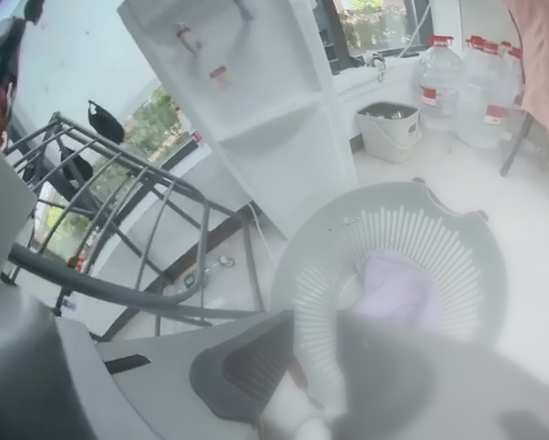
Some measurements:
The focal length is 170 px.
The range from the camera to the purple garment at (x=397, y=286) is 316 mm.
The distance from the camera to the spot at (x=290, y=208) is 525 mm.
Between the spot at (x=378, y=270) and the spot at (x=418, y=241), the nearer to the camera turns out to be the spot at (x=418, y=241).
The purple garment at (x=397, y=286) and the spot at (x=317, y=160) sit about 364 mm from each other.
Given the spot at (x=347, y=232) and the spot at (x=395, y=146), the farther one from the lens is the spot at (x=395, y=146).
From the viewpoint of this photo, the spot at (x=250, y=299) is 623 mm away.
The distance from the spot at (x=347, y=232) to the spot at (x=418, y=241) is 164 mm.
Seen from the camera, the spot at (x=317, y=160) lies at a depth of 386 mm.
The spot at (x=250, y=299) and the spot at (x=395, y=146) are 855 mm apart.
